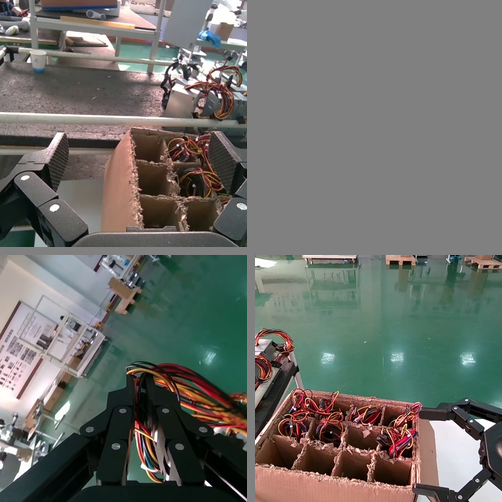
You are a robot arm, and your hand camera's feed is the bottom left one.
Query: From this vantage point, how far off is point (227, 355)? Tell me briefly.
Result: The camera is 2.22 m from point (227, 355).
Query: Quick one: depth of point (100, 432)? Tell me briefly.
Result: Estimated at 0.11 m.
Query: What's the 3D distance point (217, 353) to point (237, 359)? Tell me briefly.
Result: They're about 0.29 m apart.
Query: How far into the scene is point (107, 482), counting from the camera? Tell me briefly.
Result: About 0.08 m.
